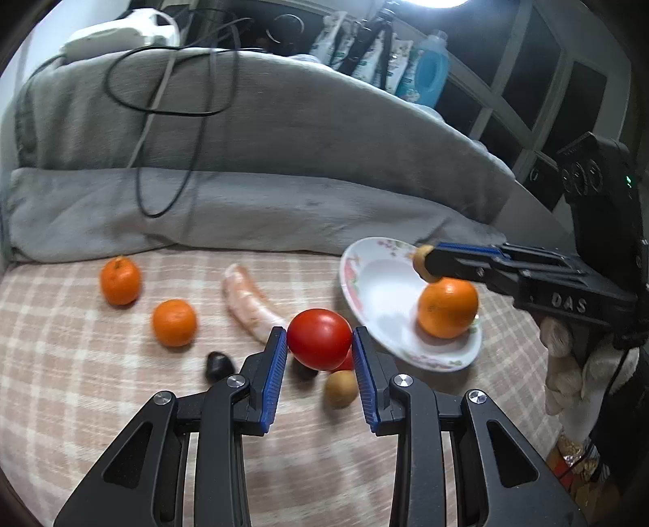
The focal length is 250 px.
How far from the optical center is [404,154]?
11.29 inches

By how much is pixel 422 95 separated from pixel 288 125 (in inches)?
20.05

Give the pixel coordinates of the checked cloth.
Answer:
[81,365]

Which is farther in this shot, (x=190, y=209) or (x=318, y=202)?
(x=318, y=202)

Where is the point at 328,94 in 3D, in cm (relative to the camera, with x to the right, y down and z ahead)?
(0.9, -18.0, 21.1)

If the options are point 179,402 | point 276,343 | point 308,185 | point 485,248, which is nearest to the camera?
point 179,402

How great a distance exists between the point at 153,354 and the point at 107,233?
0.435 feet

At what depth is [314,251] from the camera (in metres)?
0.286

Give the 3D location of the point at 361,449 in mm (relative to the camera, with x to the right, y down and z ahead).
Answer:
(30, 130, 145)

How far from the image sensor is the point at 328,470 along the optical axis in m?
0.128

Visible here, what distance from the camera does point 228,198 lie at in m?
0.217

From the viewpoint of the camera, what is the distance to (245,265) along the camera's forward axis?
243 millimetres

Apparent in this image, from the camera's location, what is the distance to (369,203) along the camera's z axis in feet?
0.970

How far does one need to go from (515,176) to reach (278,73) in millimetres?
2073

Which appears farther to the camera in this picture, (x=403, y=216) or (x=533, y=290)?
(x=403, y=216)

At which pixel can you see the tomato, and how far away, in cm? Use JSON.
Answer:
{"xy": [319, 339], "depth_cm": 11.1}

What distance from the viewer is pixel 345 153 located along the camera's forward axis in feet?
0.877

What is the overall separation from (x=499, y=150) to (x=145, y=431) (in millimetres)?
1946

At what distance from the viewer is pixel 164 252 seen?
21.8 centimetres
